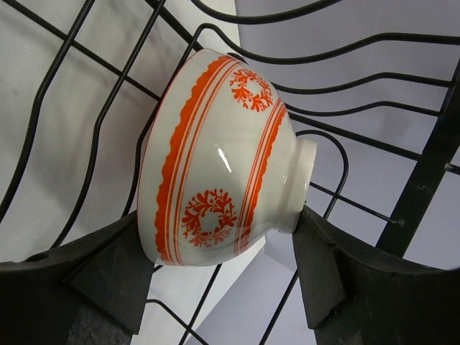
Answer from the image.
**Question:** For the orange-and-white patterned bowl near (226,174), the stationary target, which direction must the dish rack near (433,161) be moved horizontally in the image?
A: left B: right
**Answer:** A

**Question:** Okay, so there's the dish rack near (433,161). Is the orange-and-white patterned bowl near (226,174) closer to the camera than that, or farther?
A: closer B: farther
**Answer:** A

